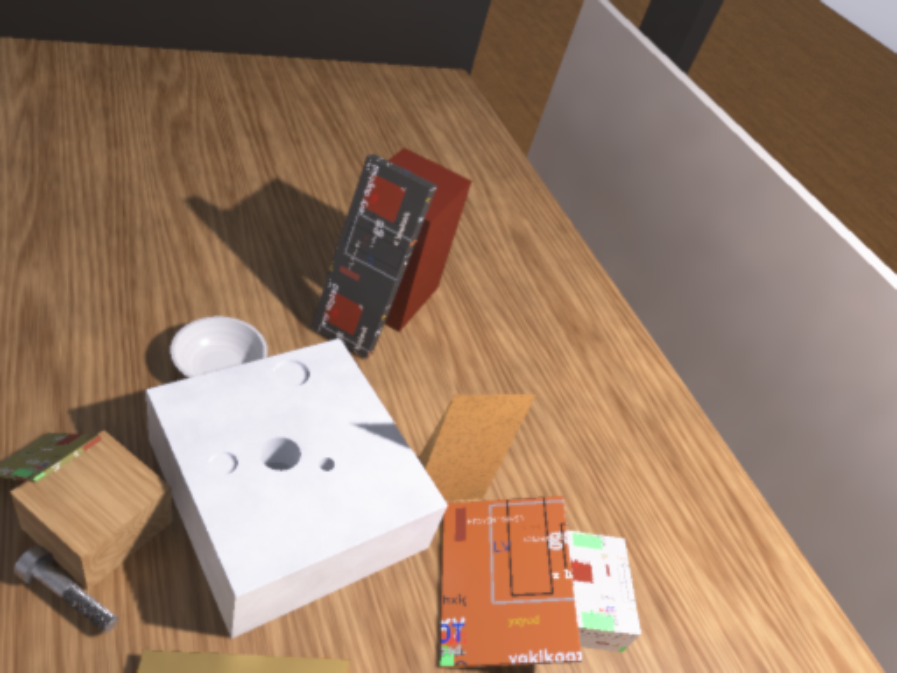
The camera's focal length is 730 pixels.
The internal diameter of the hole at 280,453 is 3.0 cm.
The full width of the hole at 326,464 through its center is 1.3 cm.
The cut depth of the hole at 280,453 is 3.3 cm.
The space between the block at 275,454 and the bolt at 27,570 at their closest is 6.2 cm.
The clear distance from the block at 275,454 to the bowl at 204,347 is 1.4 cm.
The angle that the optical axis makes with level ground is 43 deg.
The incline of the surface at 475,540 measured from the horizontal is 22 deg.
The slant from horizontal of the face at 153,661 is 0 deg.
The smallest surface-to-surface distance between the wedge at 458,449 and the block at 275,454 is 0.9 cm.
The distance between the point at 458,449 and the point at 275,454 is 14.2 cm.
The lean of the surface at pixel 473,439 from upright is 0 deg.
